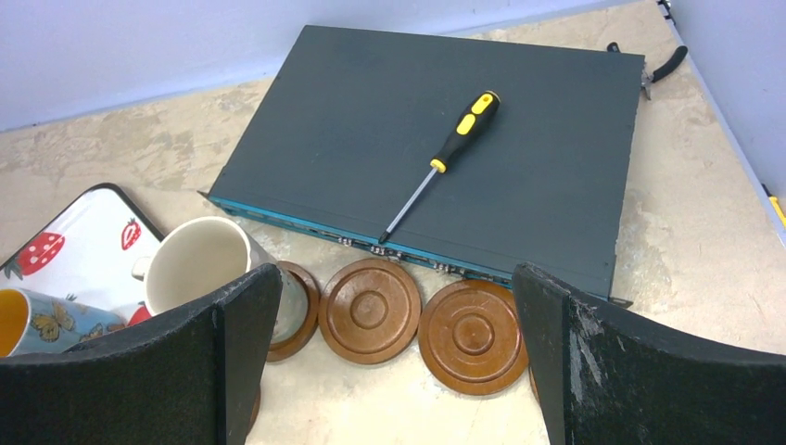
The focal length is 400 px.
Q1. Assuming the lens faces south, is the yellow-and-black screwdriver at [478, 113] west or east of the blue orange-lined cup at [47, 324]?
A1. West.

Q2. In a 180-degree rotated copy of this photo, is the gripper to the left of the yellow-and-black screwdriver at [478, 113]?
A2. No.

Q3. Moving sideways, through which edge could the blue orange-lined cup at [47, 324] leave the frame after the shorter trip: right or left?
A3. Left.

